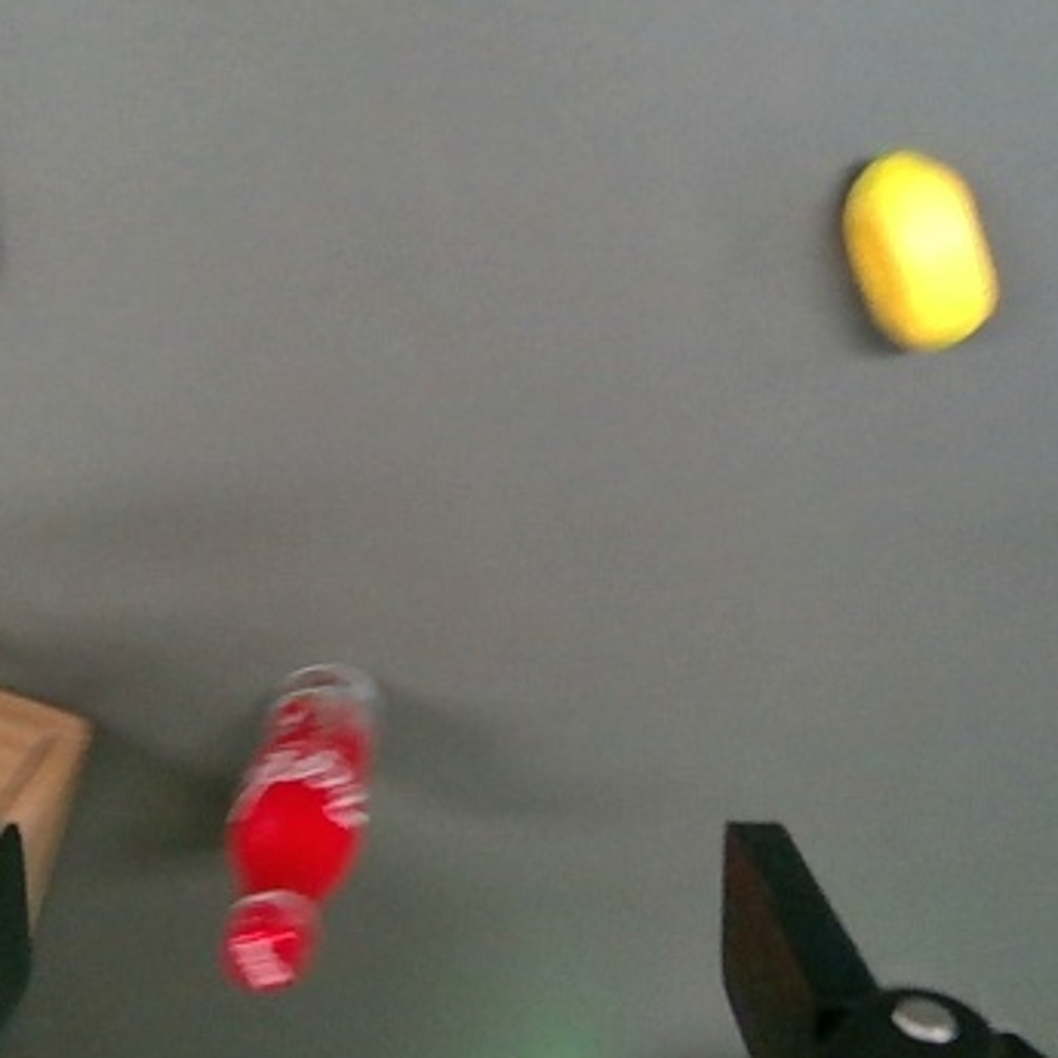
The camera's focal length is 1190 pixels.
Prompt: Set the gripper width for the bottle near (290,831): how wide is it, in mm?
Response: The bottle near (290,831): about 55 mm.

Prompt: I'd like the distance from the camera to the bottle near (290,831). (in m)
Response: About 0.473 m from the camera.

